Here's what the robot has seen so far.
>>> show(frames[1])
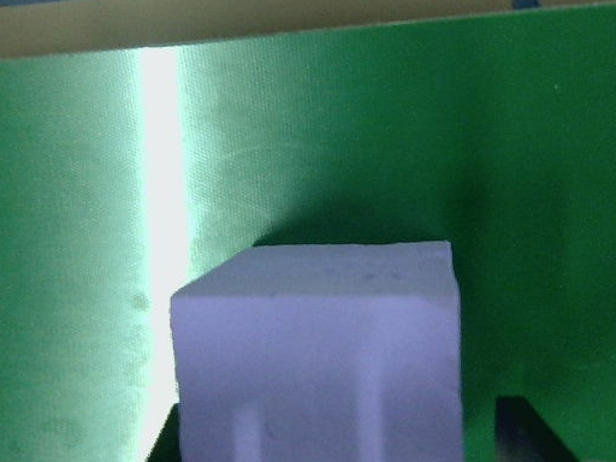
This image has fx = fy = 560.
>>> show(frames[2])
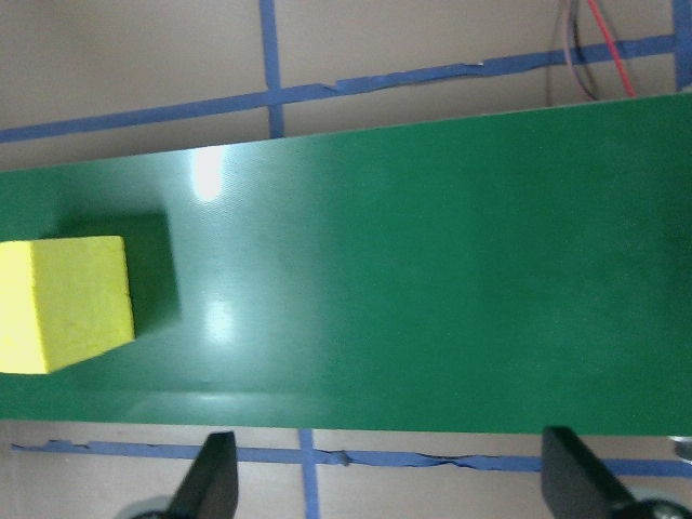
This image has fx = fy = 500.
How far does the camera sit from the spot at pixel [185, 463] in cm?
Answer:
about 36.3 cm
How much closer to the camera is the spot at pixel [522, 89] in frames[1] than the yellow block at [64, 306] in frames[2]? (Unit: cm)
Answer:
9.9 cm
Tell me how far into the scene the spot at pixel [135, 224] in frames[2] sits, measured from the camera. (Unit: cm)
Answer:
about 27.8 cm
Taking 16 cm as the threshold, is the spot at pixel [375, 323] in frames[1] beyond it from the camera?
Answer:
no
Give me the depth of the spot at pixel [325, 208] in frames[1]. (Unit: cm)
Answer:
about 16.1 cm
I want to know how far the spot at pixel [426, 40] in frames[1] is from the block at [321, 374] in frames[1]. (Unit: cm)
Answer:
about 9.2 cm
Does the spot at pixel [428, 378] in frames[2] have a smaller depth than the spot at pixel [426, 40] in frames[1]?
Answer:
no
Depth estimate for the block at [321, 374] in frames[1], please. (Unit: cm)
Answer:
about 11.4 cm
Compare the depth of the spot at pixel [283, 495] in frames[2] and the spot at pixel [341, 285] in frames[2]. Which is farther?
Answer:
the spot at pixel [283, 495] in frames[2]
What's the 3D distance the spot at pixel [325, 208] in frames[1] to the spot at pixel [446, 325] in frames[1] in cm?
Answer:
about 6.2 cm
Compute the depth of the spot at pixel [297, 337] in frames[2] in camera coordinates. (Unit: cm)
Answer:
about 25.9 cm
